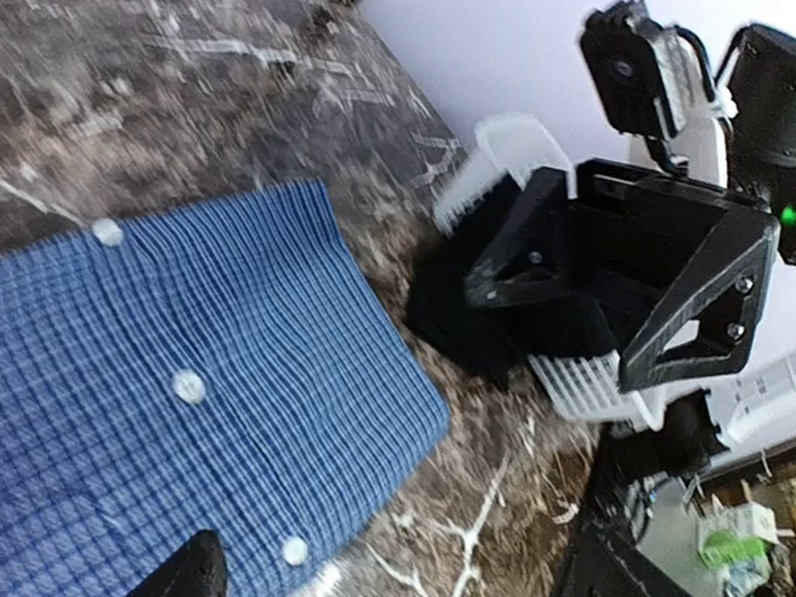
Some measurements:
Find: distance between gripper tips and the white button at (189, 383).
152 millimeters

Tell me whether the jaws would still fall short of the cloth at (81, 466) once pushed 140 millimeters along their axis. Return a boolean.
false

For the cloth at (81, 466), what's the left/right correction for the gripper?
left: 123 millimeters

